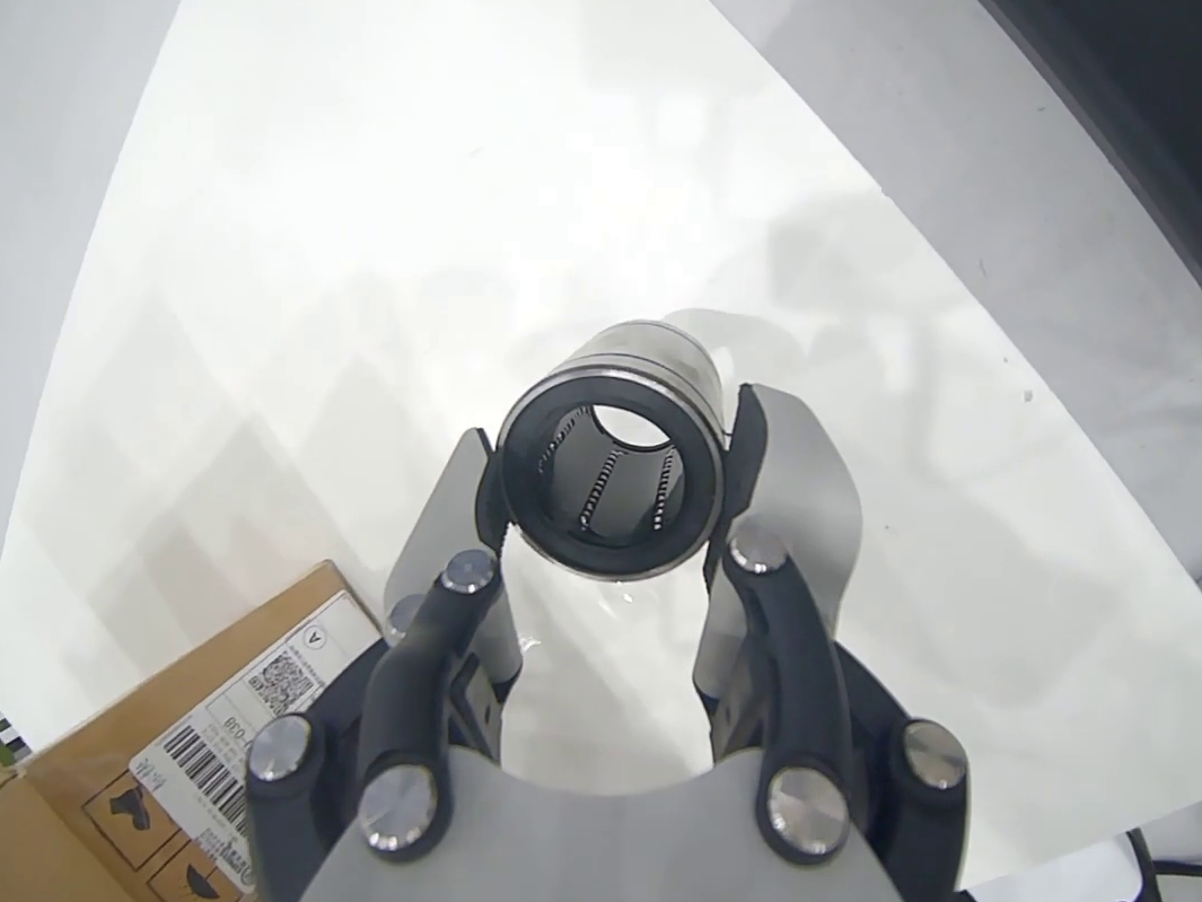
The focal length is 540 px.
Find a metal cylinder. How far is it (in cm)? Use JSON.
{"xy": [588, 514], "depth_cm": 12.3}
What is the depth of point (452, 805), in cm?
5.9
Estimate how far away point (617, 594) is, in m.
0.268
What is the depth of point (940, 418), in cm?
19.8
